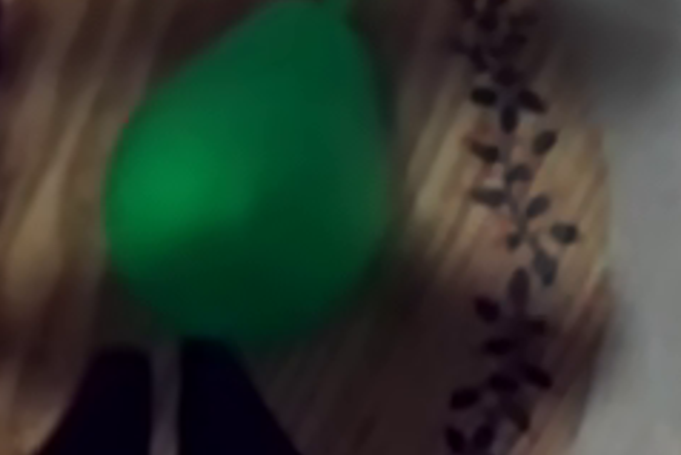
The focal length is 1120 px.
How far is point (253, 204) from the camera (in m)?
0.22
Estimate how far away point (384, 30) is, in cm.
27.3
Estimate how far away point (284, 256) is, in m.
0.23
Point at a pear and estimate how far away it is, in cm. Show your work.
Pixel: (244, 204)
Edge pixels: (223, 39), (272, 341)
Apparent size = sqrt((272 - 223)**2 + (341 - 39)**2) = 306 px
Real size ~ 6.5 cm
Depth = focal length * real size / apparent size = 1120 * 6.5 / 306 = 23.8 cm
